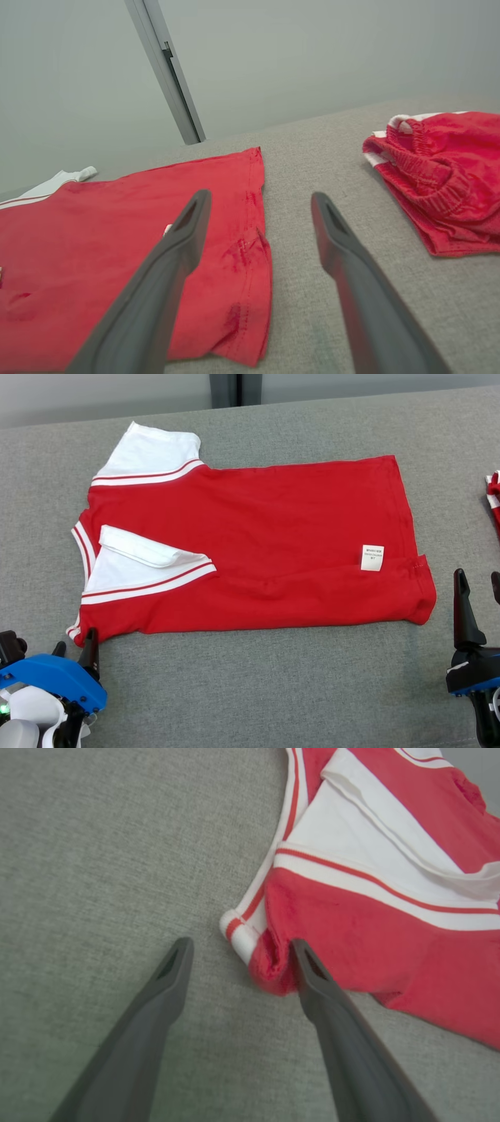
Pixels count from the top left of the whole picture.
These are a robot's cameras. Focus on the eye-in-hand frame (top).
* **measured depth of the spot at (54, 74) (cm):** 62
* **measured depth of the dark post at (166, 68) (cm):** 63
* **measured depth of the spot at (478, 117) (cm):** 23
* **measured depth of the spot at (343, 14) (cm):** 55
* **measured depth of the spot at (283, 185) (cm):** 26
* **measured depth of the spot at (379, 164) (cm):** 23
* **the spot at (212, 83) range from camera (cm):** 65
